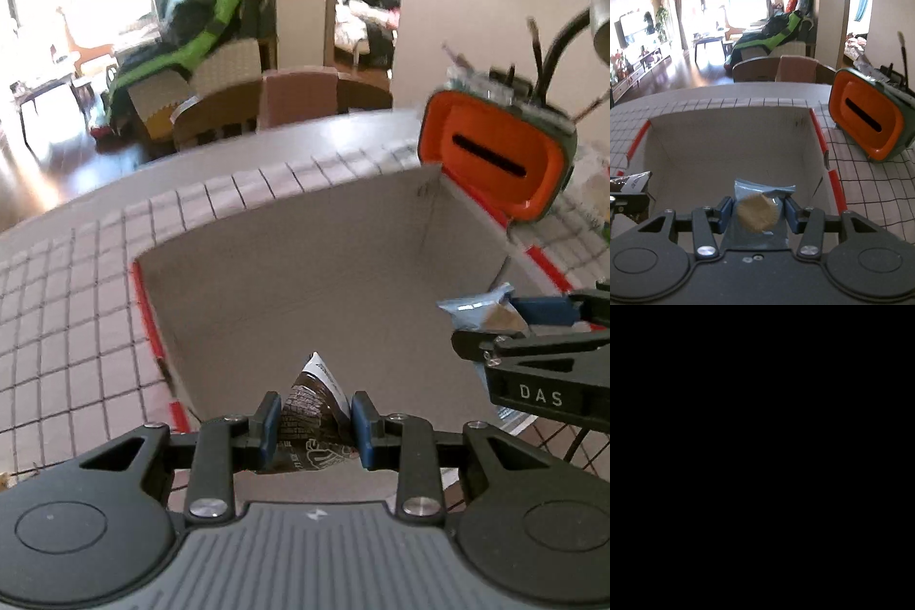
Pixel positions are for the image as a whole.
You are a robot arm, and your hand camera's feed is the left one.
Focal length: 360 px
**Question:** The spot at (106, 99) — depth? In mm, please. Use a full sentence.
**Answer:** The depth of the spot at (106, 99) is 2016 millimeters.

**Question:** I need the actual distance from the spot at (397, 184) to the spot at (98, 192), not the on-screen one. In mm, please. Use a full sentence.
**Answer:** Going straight from the spot at (397, 184) to the spot at (98, 192) covers 417 millimeters.

**Question:** How far off is the brown snack packet seen at (313, 409) from whoever took this picture? In mm, please. Use a full sentence.
**Answer:** The range from the camera to the brown snack packet seen at (313, 409) is 130 millimeters.

